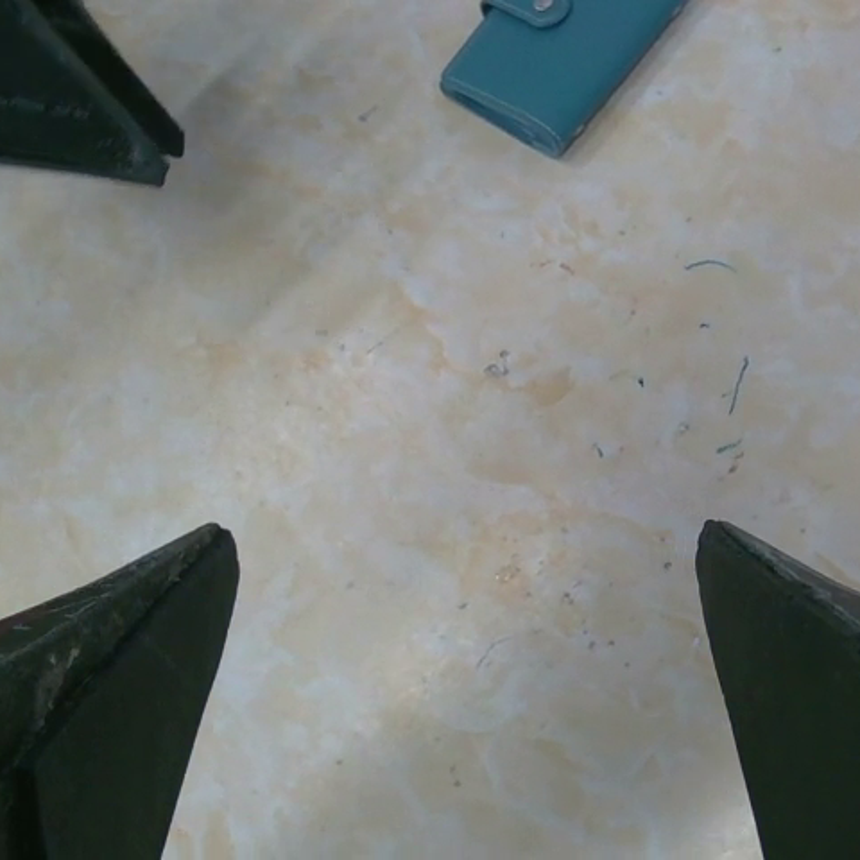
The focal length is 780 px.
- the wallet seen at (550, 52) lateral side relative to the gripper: Right.
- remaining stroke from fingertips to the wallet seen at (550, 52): 28 centimeters.
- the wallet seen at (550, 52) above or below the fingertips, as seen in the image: Above.
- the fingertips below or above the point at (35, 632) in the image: Above.
